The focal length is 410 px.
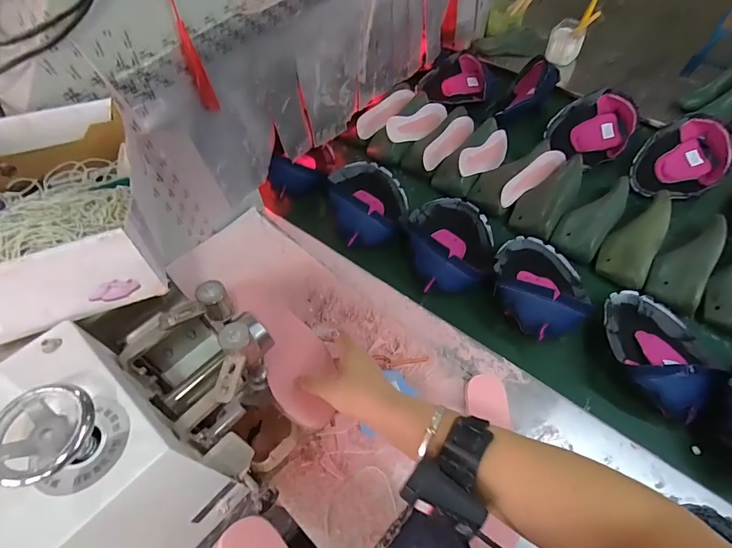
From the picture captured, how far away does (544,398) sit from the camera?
1.974 ft

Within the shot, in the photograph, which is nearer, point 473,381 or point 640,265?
point 473,381

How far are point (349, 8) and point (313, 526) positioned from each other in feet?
2.802

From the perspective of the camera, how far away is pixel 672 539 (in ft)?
0.875

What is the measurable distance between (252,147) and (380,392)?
54.8 centimetres

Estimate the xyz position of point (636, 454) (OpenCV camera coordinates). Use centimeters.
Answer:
(38.3, 25.5, 55.1)

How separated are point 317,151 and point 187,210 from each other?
36.7cm

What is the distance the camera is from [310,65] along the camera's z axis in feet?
2.546

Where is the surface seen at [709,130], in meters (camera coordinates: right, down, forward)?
(0.759, -0.316, 0.865)

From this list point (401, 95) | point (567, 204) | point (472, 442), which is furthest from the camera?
point (401, 95)

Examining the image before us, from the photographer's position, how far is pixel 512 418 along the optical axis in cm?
59.7

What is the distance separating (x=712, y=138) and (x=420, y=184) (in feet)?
2.154

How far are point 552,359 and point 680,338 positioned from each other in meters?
0.236

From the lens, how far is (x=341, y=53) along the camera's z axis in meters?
0.818

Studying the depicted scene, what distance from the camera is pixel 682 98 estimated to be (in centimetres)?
103.5

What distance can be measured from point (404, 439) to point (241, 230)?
0.553 metres

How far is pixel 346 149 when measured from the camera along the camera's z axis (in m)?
1.036

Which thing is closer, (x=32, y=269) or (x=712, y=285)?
(x=32, y=269)

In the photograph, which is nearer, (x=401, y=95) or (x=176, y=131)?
(x=176, y=131)

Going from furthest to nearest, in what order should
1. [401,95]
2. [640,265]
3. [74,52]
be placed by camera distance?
[401,95] → [640,265] → [74,52]

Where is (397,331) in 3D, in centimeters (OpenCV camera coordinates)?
(5.3, 9.3, 66.0)

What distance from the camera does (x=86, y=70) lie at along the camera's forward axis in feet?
1.705

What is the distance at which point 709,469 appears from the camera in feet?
1.817
